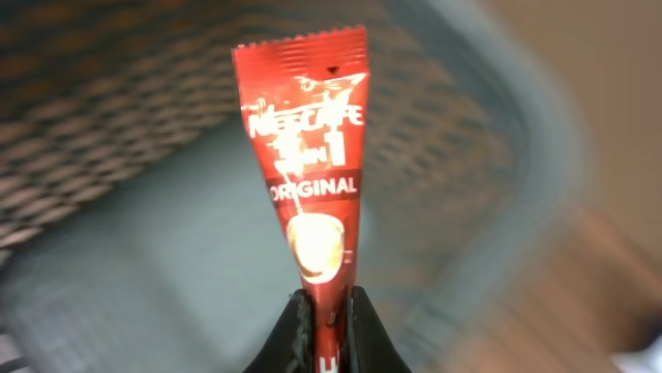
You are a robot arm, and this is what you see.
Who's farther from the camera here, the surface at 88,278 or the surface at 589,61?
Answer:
The surface at 589,61.
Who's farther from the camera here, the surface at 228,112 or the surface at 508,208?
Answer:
The surface at 508,208.
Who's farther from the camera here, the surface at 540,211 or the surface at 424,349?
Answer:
The surface at 540,211.
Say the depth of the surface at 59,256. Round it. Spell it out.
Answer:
Thirty-three centimetres.
